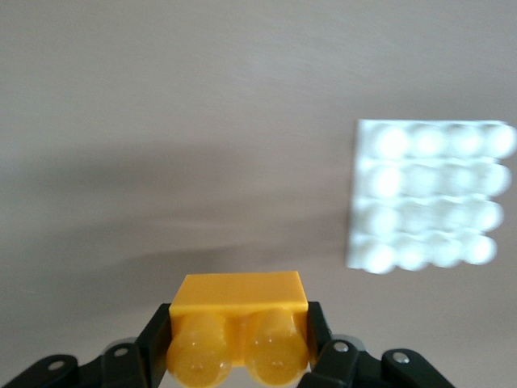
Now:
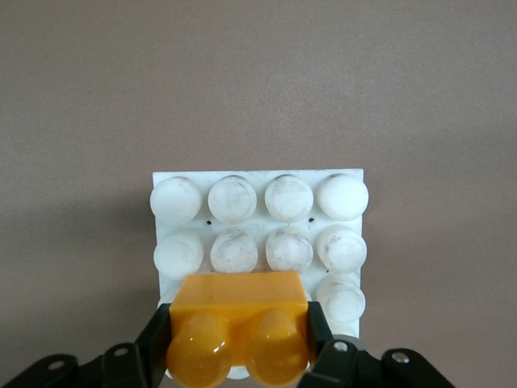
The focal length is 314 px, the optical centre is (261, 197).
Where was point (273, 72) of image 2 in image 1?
[449, 43]
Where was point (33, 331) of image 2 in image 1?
[250, 244]
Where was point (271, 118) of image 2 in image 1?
[442, 80]
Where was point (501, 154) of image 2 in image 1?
out of view
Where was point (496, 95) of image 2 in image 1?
out of view
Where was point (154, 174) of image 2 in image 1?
[357, 121]
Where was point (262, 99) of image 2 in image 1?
[438, 65]
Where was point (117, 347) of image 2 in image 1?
on the gripper
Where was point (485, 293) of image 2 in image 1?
out of view
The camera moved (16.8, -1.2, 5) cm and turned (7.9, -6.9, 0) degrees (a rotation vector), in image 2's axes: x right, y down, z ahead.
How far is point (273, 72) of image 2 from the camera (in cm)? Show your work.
Match in image 1: (449, 43)
Lens distortion: small
Without the rotation = (449, 43) rotated by (-7.9, 6.9, 0) degrees = (491, 84)
Shift in x = 491 − 273 = 218 px
Pixels from centre = 491 − 261 = 230 px
Depth = (focal length × move right − pixels from centre × move ahead) / shift = (314 × 16.8 − 230 × 5) / 218 = (5275.2 − 1150) / 218 = 4125.2 / 218 = 18.9 cm
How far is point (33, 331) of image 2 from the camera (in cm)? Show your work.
Match in image 1: (250, 244)
Lens distortion: small
Without the rotation = (250, 244) rotated by (-7.9, 6.9, 0) degrees = (288, 290)
Shift in x = 288 − 33 = 255 px
Pixels from centre = 288 − 261 = 27 px
Depth = (focal length × move right − pixels from centre × move ahead) / shift = (314 × 16.8 − 27 × 5) / 255 = (5275.2 − 135) / 255 = 5140.2 / 255 = 20.2 cm
